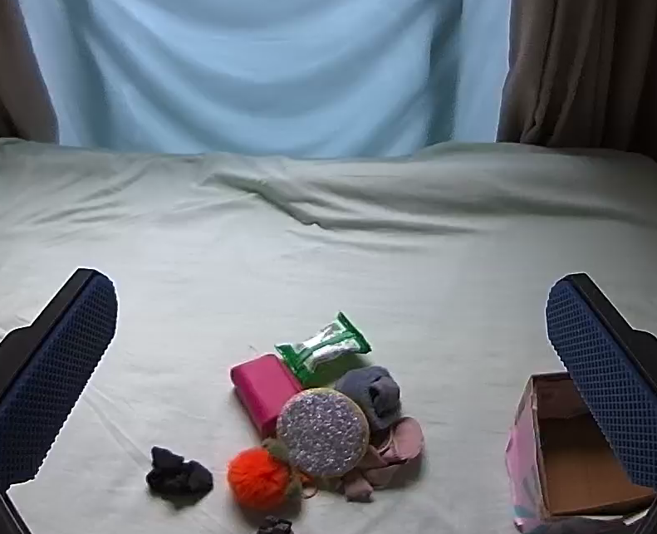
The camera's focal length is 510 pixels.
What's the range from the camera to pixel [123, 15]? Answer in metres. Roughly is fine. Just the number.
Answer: 1.06
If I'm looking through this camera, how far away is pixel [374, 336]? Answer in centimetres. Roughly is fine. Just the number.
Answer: 72
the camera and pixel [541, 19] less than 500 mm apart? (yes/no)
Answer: No
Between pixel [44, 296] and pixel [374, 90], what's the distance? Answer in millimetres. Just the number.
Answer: 851
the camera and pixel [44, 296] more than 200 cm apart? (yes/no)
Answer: No
